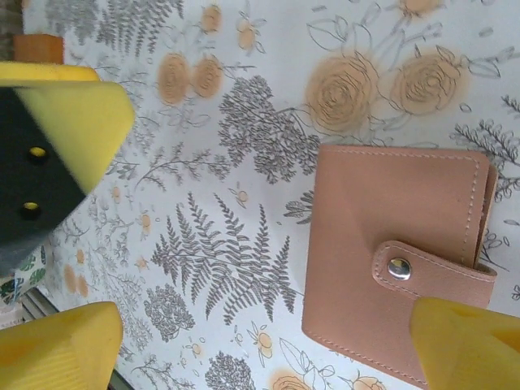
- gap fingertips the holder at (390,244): 7.4 centimeters
